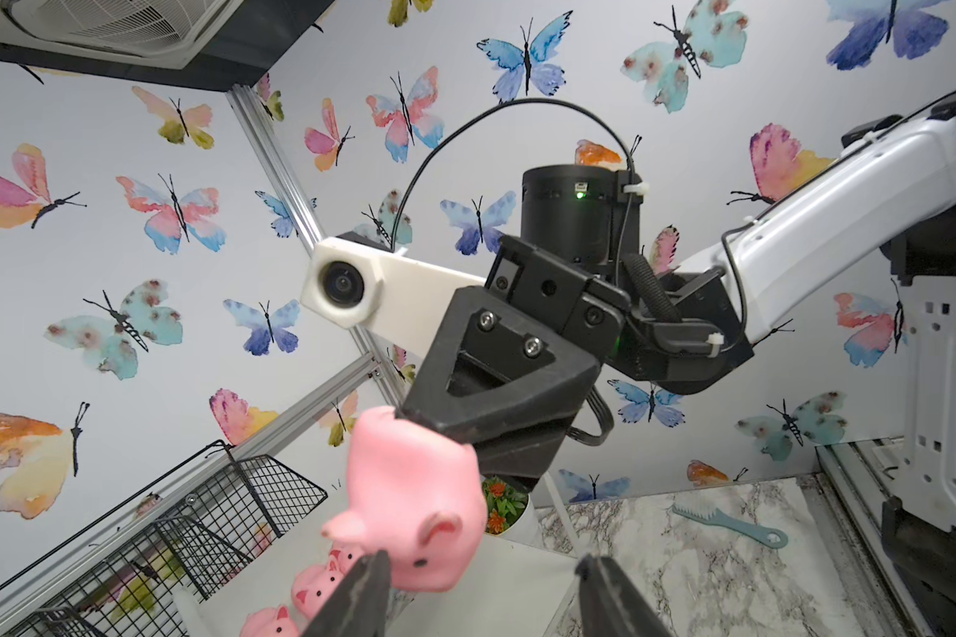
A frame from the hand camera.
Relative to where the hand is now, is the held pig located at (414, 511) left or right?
Left
